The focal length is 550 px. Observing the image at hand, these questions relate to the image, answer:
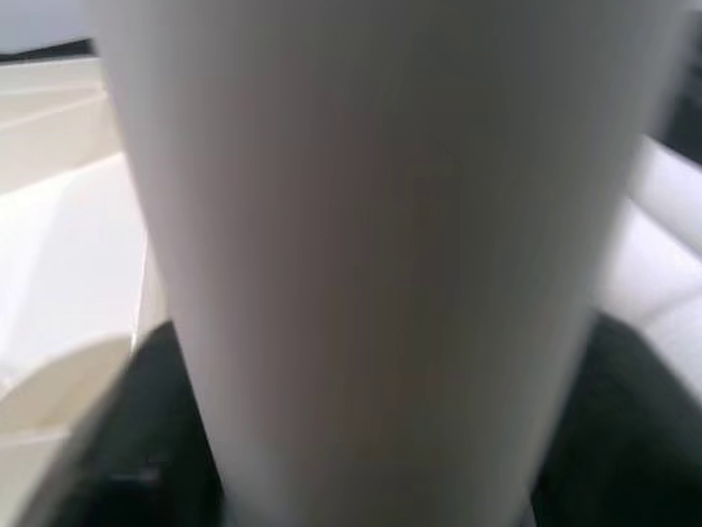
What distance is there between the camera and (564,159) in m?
0.051

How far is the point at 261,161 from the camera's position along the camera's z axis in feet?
0.161

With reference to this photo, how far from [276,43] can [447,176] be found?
1.8 centimetres

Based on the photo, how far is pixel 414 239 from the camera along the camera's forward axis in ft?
0.171

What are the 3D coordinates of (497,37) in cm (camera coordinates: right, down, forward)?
(1.2, -1.8, 4.4)

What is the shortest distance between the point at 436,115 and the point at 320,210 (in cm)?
1.3

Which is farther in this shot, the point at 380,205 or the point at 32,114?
the point at 32,114

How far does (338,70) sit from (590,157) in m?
0.025

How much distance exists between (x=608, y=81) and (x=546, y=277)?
19 millimetres

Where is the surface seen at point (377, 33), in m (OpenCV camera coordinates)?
(0.002, -0.018, 0.044)

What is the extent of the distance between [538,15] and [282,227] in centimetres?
2.8

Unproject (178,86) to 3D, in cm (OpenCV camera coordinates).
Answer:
(-1.5, -1.5, 4.7)

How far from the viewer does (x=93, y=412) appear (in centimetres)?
6.1

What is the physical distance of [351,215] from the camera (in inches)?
2.00

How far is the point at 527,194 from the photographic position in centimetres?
5.1

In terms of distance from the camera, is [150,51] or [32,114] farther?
[32,114]

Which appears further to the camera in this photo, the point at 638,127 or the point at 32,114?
the point at 32,114

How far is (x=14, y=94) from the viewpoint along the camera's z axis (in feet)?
0.832

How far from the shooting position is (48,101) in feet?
0.828

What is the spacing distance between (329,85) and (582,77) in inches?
0.84

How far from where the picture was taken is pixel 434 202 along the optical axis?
0.050 m
